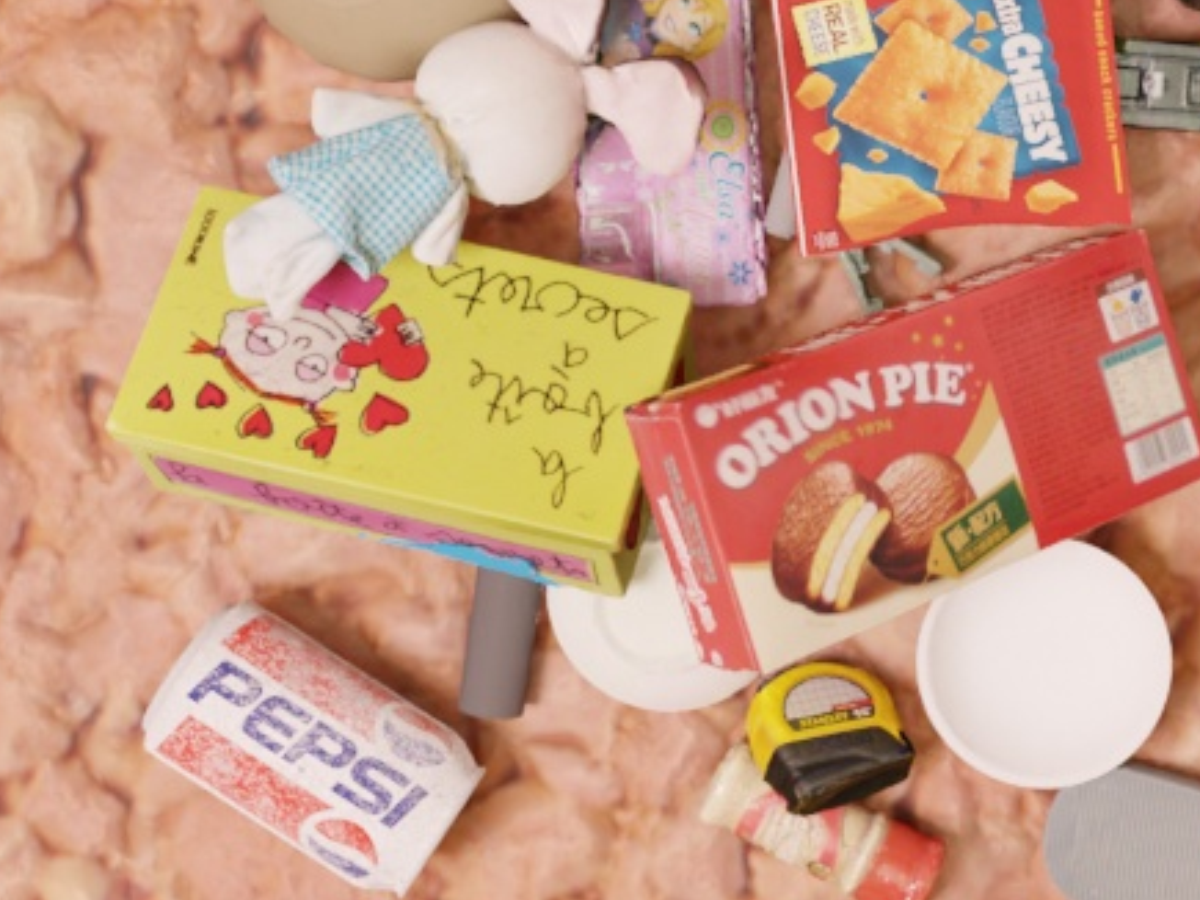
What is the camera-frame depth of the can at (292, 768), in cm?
111.5
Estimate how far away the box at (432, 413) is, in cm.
107.1
